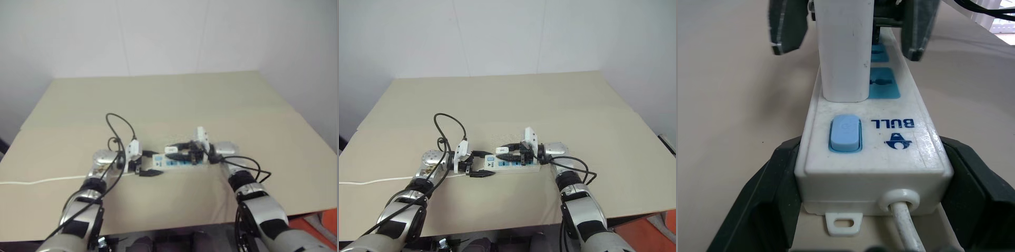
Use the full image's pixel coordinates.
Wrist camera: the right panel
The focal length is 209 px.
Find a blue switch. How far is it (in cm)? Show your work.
Position in the image: (844, 133)
Endpoints: (830, 133), (861, 133)
Apparent size = 861 - 830 = 31 px
Actual size ≈ 1.2 cm
Depth = focal length · actual size / apparent size = 209 · 1.2 / 31 = 8.1 cm
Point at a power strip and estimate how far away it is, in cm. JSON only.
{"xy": [889, 151], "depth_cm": 7.6}
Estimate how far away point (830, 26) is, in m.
0.071
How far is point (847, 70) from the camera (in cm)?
7.9
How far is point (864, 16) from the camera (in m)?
0.069
